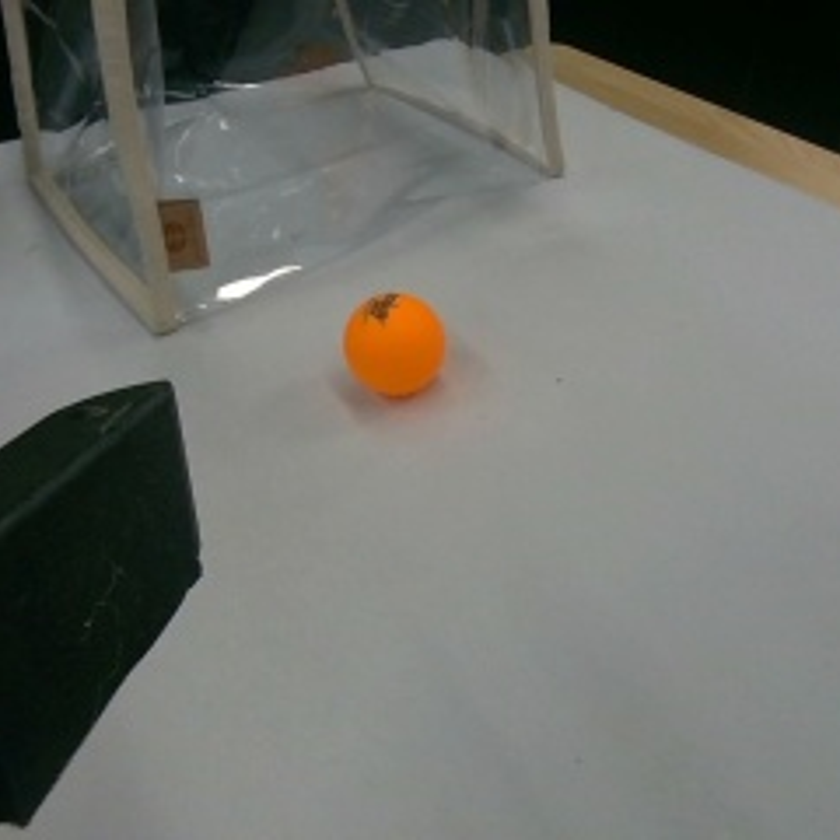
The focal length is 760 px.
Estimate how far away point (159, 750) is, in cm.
20.6
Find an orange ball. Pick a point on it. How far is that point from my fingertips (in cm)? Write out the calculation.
Where the fingertips would meet: at (573, 464), depth ≈ 11.2 cm
Orange ball: at (393, 330), depth ≈ 28.5 cm
Ahead = object depth − fingertip depth = 28.5 − 11.2 = 17.3 cm
Right of the fingertips ≈ -5.3 cm
Down from the fingertips ≈ -4.0 cm
Distance = √(ahead² + right² + down²) = √(17.3² + (-5.3)² + (-4.0)²) = 18.5 cm
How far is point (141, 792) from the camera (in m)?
0.198
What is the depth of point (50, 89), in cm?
42.2
